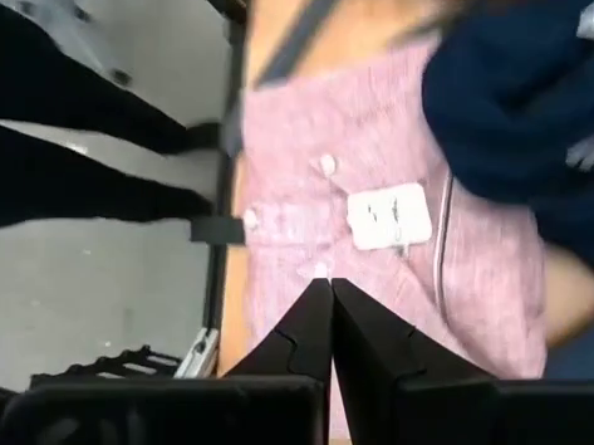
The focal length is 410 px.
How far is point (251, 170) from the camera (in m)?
0.37
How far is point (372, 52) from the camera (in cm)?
33.3
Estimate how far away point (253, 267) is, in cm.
36.3
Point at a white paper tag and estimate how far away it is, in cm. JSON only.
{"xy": [402, 204], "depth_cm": 28.7}
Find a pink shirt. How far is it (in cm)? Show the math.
Pixel: (338, 135)
Endpoints: (244, 214), (511, 207)
Apparent span = sqrt((511 - 244)^2 + (214 - 207)^2) = 267 px
Actual span ≈ 21.3 cm
Depth = focal length * actual span / apparent span = 410 * 21.3 / 267 = 32.7 cm
